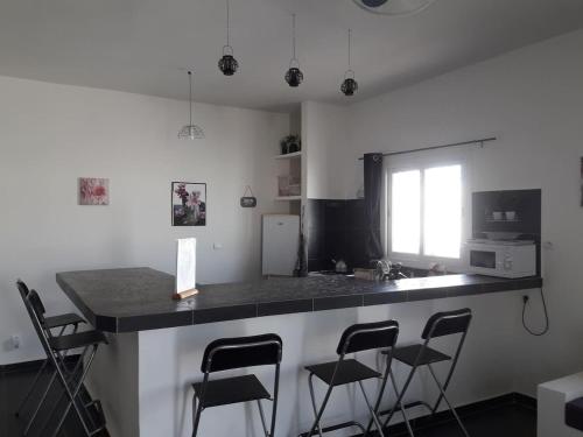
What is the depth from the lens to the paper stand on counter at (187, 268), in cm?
225.4
